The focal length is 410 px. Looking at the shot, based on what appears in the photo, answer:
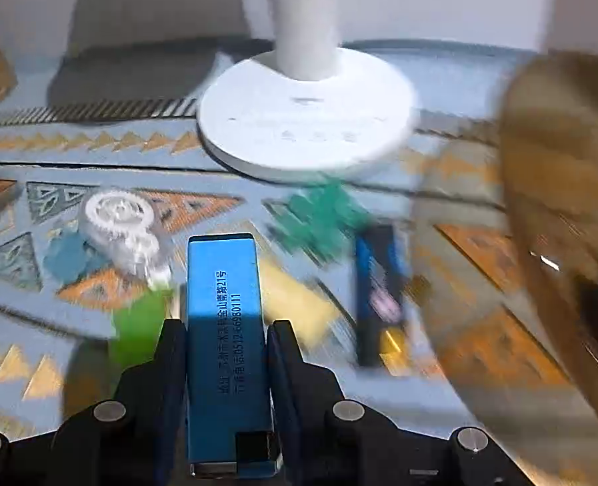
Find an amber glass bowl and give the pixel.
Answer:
(551, 129)

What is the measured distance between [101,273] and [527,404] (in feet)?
0.778

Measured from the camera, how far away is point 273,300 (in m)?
0.191

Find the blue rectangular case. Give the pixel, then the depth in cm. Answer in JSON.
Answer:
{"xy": [226, 342], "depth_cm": 10.7}

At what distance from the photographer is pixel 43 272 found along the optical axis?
0.726ft

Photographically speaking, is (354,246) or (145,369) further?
(354,246)

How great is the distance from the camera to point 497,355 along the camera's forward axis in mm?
177

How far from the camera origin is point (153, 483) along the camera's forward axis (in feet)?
0.196

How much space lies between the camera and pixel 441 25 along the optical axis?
30.7 centimetres

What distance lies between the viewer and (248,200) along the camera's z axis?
0.246m

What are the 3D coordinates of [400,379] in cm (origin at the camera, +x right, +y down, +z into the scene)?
(4.7, 6.1, 17.5)

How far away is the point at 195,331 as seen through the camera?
0.108 m

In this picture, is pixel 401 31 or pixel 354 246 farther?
pixel 401 31

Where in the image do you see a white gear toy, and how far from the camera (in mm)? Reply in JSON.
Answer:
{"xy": [128, 232], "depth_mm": 208}

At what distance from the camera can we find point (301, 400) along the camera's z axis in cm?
8.2

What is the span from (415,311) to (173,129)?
0.220m

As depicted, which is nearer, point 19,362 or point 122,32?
point 19,362

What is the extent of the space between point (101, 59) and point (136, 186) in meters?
0.232

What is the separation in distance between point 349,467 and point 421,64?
1.088 ft

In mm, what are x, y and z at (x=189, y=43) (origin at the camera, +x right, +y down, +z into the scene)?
(-103, -200, 367)
